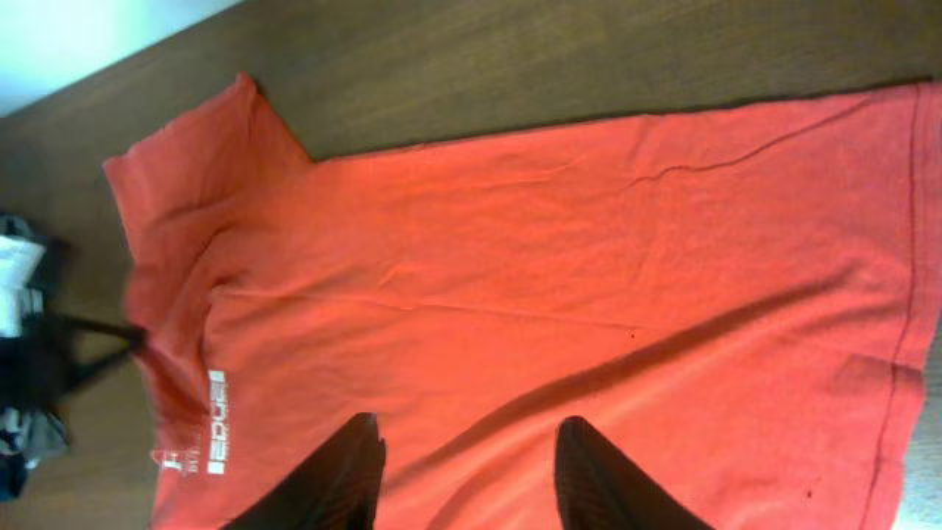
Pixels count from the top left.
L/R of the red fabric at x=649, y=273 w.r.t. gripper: Right.
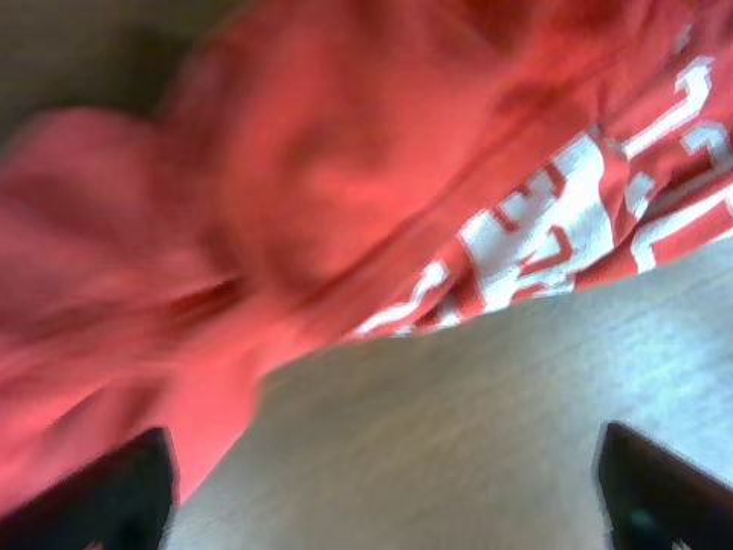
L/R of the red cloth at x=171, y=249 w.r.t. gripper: Left.
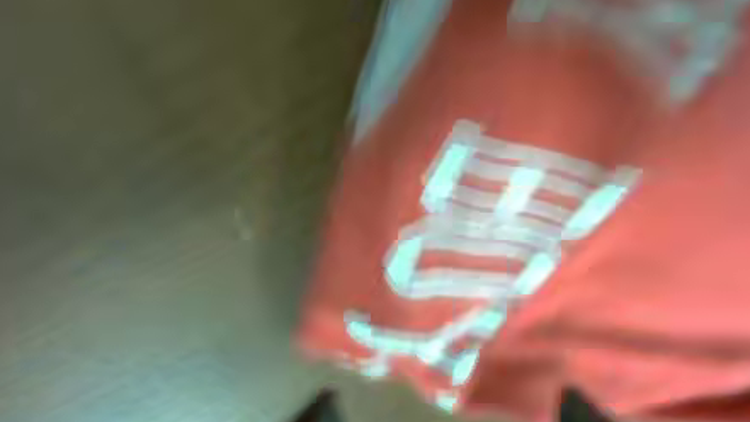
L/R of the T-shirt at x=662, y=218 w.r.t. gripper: Right.
